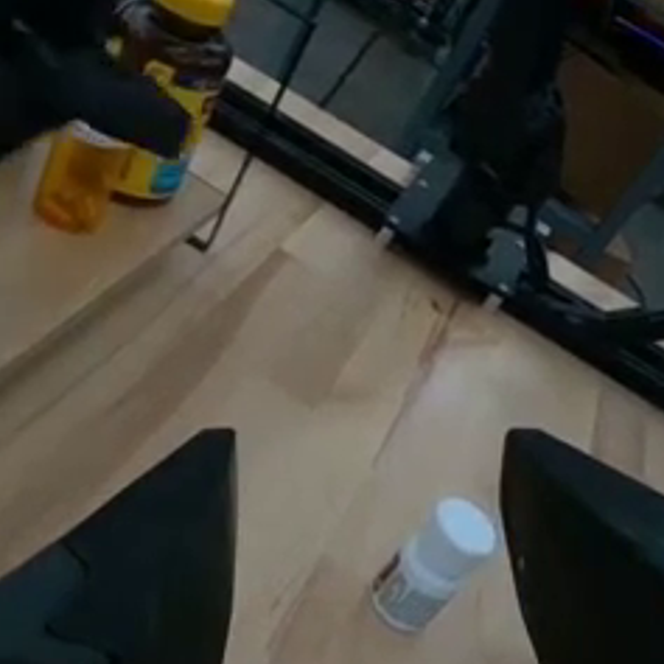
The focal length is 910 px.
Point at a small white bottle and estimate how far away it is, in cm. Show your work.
Pixel: (418, 581)
Opposite edges: (384, 617), (480, 511)
Span in the image = √((480 − 384)² + (617 − 511)²) = 143 px
Real span ≈ 7.4 cm
Depth = focal length × real span ÷ span in the image = 910 × 7.4 ÷ 143 = 47.1 cm
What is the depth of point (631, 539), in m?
0.077
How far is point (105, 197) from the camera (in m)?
0.522
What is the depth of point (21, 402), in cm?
46.7
